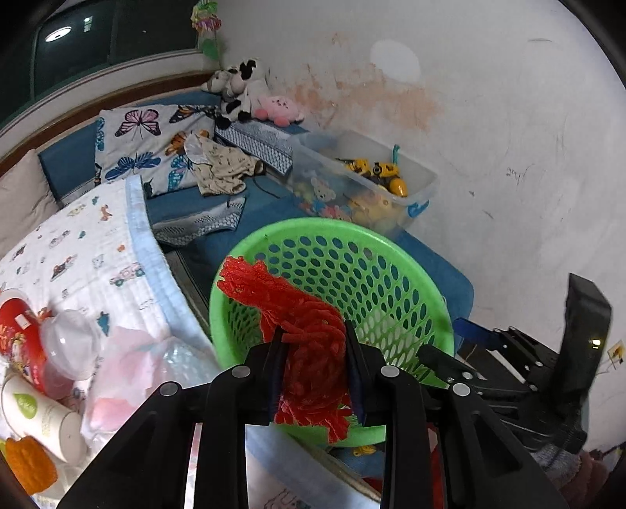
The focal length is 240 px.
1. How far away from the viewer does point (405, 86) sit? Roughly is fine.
~59 centimeters.
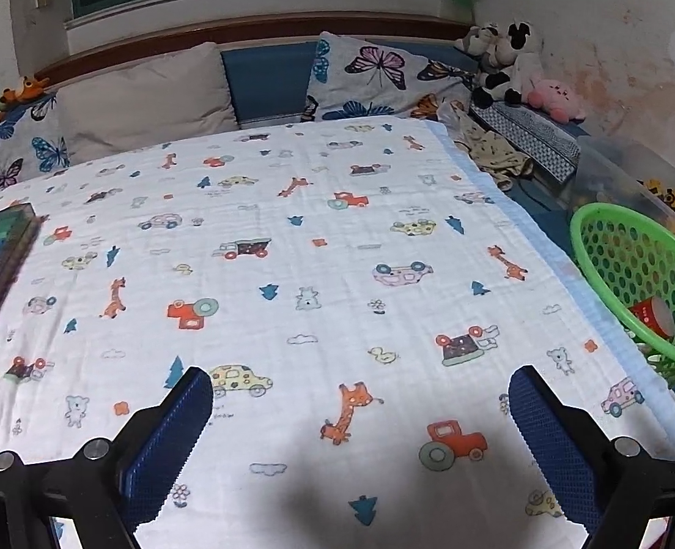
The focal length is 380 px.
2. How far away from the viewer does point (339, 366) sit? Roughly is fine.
~26 centimeters.
